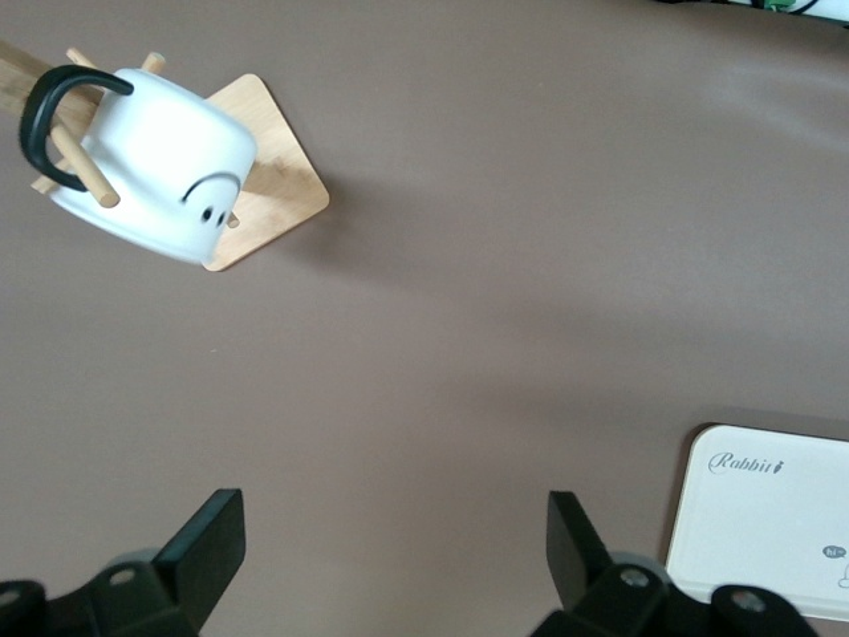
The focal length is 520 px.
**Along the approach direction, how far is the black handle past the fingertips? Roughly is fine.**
98 mm

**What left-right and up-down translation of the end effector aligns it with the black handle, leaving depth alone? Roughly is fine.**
left by 173 mm / up by 169 mm

